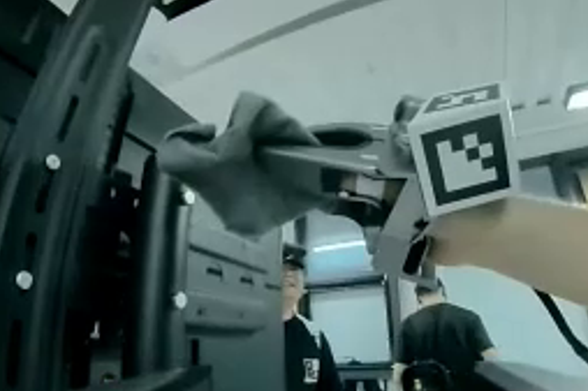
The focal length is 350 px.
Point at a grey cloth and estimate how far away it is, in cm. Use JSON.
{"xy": [214, 165], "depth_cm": 25.7}
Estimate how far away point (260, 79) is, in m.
2.314
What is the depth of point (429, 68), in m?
2.301
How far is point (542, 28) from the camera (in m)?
1.917
